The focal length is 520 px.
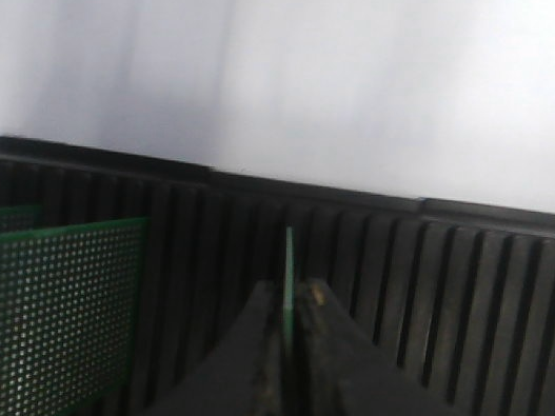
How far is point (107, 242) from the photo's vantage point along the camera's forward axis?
0.547 ft

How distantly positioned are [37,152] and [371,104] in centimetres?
13.9

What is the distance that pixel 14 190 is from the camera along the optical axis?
0.609 feet

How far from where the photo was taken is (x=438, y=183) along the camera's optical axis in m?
0.207

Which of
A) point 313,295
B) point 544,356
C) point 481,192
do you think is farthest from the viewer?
point 481,192

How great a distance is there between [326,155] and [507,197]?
7.3 centimetres

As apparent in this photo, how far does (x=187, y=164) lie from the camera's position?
0.213 m

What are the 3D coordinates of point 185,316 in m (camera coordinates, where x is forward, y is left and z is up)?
(0.183, 0.032, -0.038)

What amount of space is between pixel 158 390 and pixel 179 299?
34mm

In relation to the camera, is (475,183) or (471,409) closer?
(471,409)

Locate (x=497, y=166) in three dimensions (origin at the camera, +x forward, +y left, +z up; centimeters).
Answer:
(20.5, -8.8, 1.6)

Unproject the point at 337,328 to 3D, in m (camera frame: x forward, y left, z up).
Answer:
(0.095, -0.011, -0.022)

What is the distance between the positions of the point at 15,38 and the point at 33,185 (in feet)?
0.256

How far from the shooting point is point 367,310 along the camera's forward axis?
17.7 centimetres

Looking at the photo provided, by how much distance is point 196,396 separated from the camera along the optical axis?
70 mm

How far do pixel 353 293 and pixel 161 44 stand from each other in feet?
0.422

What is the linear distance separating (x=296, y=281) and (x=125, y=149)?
95 mm

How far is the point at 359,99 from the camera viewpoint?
0.688 ft

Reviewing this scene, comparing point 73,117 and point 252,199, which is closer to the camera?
point 252,199

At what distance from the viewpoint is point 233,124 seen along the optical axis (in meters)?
0.215

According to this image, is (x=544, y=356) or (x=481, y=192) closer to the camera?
(x=544, y=356)

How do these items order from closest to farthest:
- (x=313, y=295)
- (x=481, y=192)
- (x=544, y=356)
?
(x=313, y=295), (x=544, y=356), (x=481, y=192)

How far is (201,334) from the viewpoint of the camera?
18.4 centimetres
